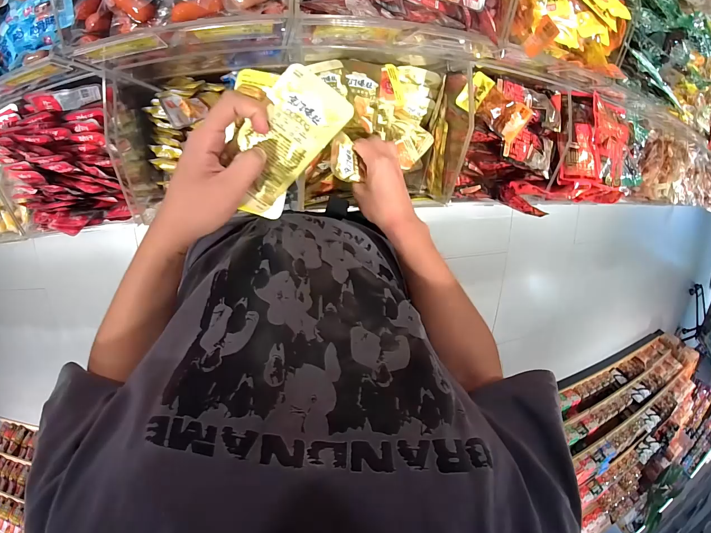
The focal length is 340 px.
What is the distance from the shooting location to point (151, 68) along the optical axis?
359mm

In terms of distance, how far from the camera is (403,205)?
0.44m

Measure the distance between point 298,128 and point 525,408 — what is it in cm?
32.9

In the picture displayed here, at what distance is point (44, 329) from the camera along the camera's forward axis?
1.28 m

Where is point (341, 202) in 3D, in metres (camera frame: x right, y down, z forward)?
(-0.020, -0.091, 0.484)

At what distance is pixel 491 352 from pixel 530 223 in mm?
1651

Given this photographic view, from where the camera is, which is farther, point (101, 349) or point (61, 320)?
point (61, 320)

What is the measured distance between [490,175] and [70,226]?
28.06 inches

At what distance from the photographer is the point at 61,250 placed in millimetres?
1174

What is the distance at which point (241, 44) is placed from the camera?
0.33 m

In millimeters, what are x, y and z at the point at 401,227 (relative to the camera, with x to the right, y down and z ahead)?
(59, -49, 431)

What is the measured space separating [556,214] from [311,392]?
2.10 meters

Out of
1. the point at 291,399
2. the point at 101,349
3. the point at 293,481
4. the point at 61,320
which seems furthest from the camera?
the point at 61,320

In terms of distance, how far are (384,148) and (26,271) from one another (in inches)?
72.29

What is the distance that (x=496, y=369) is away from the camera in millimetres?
387

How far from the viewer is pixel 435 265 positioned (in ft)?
1.38

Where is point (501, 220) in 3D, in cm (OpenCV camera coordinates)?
(80.0, -23.8, 174.0)

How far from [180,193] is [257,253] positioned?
0.340ft

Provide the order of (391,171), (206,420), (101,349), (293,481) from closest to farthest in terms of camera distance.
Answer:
1. (293,481)
2. (206,420)
3. (101,349)
4. (391,171)

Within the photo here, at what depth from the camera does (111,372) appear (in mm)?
271

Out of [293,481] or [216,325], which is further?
[216,325]

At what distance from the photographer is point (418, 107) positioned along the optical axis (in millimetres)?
489

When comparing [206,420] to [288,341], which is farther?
[288,341]
